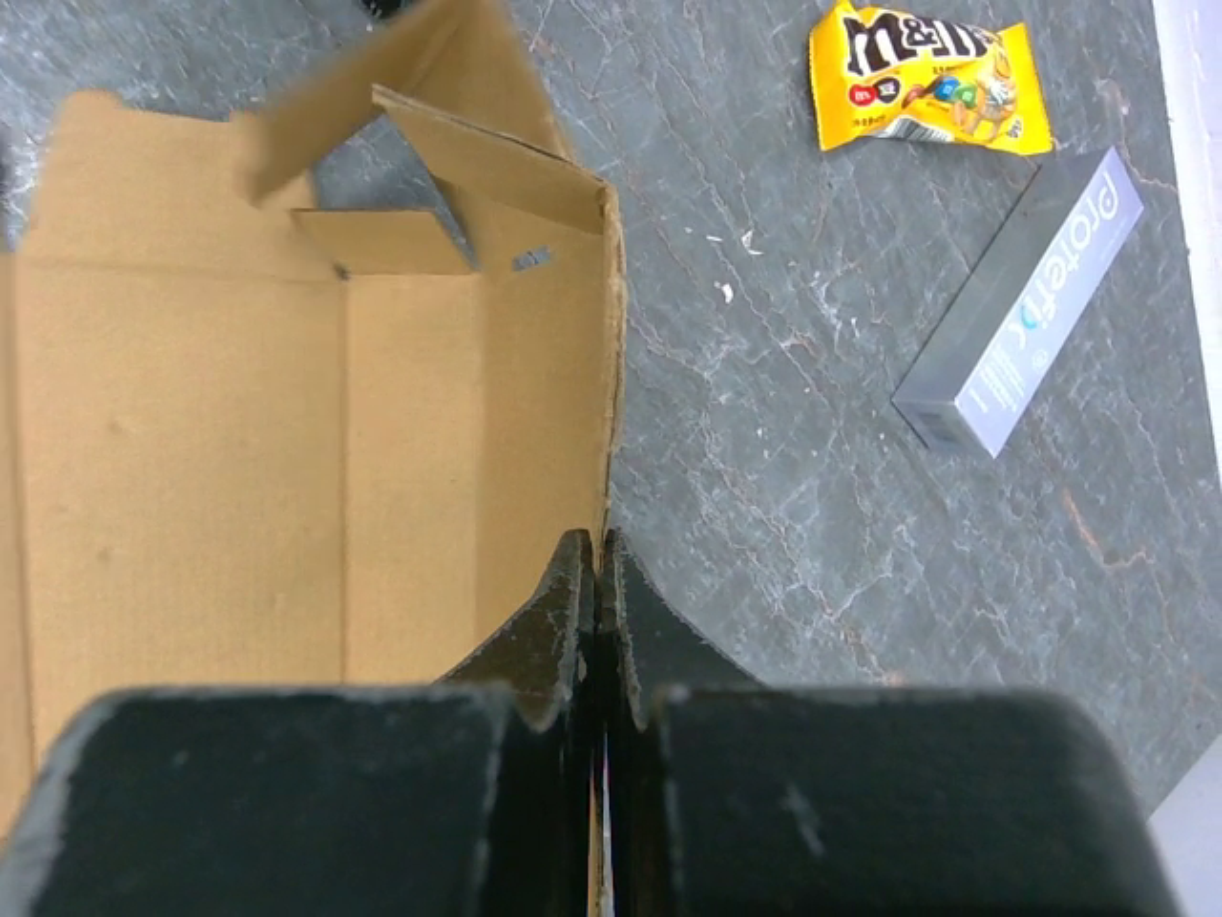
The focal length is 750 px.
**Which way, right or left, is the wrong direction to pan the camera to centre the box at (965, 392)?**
left

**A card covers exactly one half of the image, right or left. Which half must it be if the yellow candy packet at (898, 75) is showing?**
left

